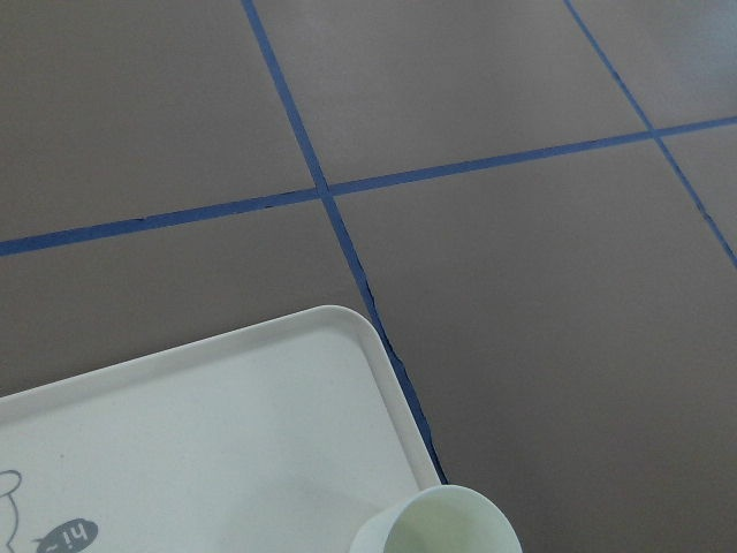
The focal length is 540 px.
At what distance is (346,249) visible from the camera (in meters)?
0.401

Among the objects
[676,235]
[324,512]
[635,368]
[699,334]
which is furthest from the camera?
[676,235]

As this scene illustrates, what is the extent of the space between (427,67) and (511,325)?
0.860 ft

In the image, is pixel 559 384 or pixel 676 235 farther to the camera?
pixel 676 235

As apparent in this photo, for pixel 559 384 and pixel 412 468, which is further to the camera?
pixel 559 384

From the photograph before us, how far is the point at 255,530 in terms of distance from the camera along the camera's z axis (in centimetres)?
30.4

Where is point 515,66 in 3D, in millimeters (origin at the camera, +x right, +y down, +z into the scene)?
(152, -222, 557)

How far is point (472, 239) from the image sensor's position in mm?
445

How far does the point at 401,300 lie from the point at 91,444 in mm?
219

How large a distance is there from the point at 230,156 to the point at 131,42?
4.84 inches

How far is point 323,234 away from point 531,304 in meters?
0.179

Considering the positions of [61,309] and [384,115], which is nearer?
[61,309]

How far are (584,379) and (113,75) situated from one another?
0.429 metres

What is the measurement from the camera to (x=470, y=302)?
41.8 cm

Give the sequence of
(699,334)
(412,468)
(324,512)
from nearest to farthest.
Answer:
(324,512) < (412,468) < (699,334)

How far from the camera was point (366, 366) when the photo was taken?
0.366 meters

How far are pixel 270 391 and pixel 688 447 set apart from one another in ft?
1.107

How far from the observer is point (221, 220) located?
1.240ft

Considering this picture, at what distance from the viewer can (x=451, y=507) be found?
283mm

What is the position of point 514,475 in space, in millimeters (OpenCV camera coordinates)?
(100, 135, 371)

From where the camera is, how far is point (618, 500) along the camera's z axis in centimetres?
38.9

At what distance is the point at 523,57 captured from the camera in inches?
22.35

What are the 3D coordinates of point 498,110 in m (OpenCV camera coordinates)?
(0.125, -0.165, 0.521)
